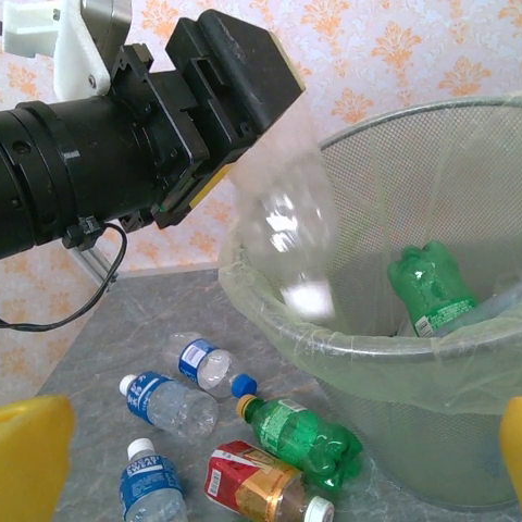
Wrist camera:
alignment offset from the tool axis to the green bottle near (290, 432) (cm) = 0.3 to the right, 28.3 down
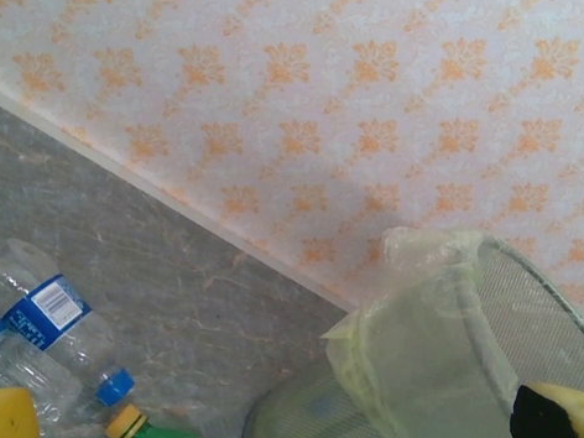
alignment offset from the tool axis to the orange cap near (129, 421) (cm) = 11.2 to the left, 23.1 down
